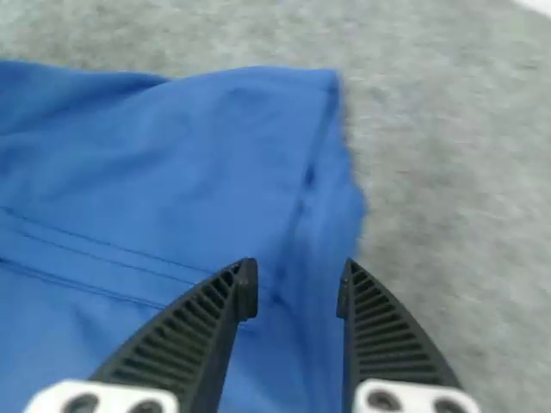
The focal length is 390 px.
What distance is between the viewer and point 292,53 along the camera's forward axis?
0.193 m

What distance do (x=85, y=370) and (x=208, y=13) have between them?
16.7 cm

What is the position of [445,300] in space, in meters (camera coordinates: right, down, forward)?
(0.073, 0.042, 0.175)

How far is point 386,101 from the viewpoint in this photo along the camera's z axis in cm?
19.6

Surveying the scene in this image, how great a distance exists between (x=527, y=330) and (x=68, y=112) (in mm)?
227

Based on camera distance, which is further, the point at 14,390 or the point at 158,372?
the point at 14,390

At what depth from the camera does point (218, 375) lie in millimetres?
97

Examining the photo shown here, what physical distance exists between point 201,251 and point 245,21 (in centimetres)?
11.6

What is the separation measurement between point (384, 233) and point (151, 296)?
0.104m

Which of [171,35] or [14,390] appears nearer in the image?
[14,390]

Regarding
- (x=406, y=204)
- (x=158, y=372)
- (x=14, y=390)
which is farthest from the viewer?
(x=406, y=204)

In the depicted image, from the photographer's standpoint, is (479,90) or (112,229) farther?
(479,90)

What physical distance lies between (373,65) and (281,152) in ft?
0.229

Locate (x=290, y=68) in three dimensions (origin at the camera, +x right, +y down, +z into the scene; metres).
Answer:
(0.003, -0.067, 0.189)

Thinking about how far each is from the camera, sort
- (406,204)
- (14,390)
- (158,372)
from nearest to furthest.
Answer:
(158,372) → (14,390) → (406,204)

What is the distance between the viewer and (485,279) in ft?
0.592

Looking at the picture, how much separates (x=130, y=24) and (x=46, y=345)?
0.472 ft

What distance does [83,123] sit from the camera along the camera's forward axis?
0.555 ft

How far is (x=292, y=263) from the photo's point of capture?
16.6 cm

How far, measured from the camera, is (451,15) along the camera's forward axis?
216 mm

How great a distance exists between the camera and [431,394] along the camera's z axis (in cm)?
7.4

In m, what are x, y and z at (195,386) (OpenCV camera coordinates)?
(-0.018, 0.037, 0.079)

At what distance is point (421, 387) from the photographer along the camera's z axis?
0.248ft
